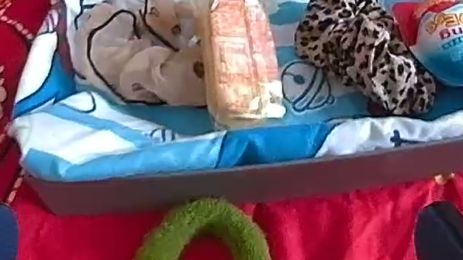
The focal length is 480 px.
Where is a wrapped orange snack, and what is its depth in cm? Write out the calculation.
Location: (240, 59)
Endpoints: (203, 62), (275, 50)
Span in pixels = sqrt((275 - 203)^2 + (62 - 50)^2) = 73 px
Physical span ≈ 4.2 cm
Distance from the camera = focal length * physical span / span in pixels = 480 * 4.2 / 73 = 27.6 cm
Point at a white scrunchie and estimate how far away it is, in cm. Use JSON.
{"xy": [128, 47], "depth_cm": 27.0}
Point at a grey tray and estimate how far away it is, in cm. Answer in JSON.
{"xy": [291, 167], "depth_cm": 22.1}
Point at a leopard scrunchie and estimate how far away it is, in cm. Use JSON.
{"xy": [364, 43], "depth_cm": 25.7}
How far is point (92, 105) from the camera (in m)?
0.255
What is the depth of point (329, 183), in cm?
23.5
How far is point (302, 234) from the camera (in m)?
0.229
